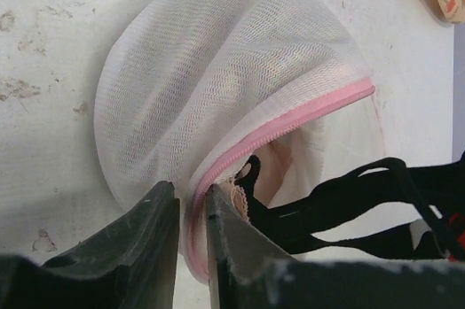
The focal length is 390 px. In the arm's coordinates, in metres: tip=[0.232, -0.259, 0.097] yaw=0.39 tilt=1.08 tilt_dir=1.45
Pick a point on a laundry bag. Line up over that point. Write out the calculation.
Laundry bag: at (219, 80)
Spot straight below the gripper: (129, 181)
Gap right in the image ≈ 0.014 m
Gap up in the image ≈ 0.044 m
Image right, in the arm's axes = (cos(yaw), sin(yaw)) = (cos(0.39), sin(0.39)) = (0.925, 0.380)
Image up, in the arm's axes = (-sin(yaw), cos(yaw)) = (-0.380, 0.925)
Move = gap right × image right + gap up × image up = 0.014 × (0.925, 0.380) + 0.044 × (-0.380, 0.925) = (-0.004, 0.046) m
Goal = tip + move = (0.232, -0.259) + (-0.004, 0.046) = (0.228, -0.213) m
Length of the move = √((-0.004)² + 0.046²) = 0.046 m
Lined up before the move (within 0.02 m)? 0.046 ≥ 0.02, so no
